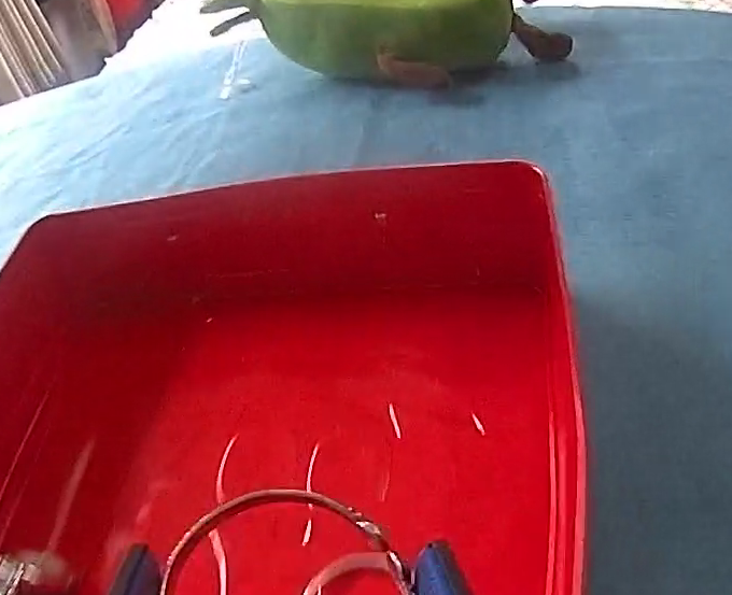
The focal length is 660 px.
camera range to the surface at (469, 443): 245 millimetres
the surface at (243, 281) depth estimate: 316 millimetres
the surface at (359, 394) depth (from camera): 272 millimetres
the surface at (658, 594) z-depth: 188 millimetres
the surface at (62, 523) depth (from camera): 248 millimetres
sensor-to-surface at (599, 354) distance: 261 millimetres
